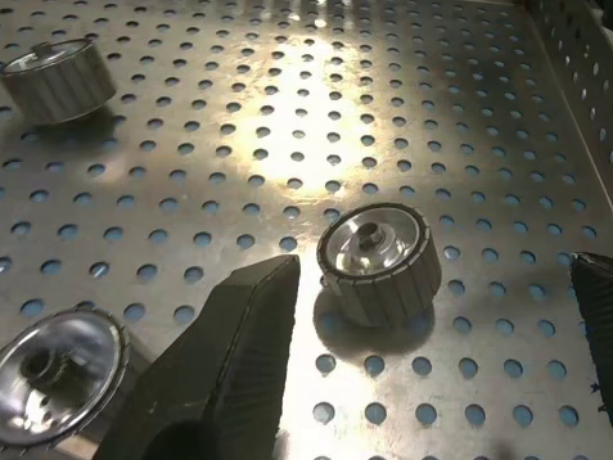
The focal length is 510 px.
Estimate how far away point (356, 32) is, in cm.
28.0
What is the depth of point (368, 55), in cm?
26.8
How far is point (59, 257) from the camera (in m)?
0.168
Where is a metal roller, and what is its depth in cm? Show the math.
Location: (378, 261)
Edge pixels: (360, 208), (404, 322)
Size in the image = √((404 - 360)² + (322 - 208)²) = 122 px
Physical size ≈ 3.9 cm
Distance from the camera = focal length × physical size / size in the image = 510 × 3.9 / 122 = 16.3 cm
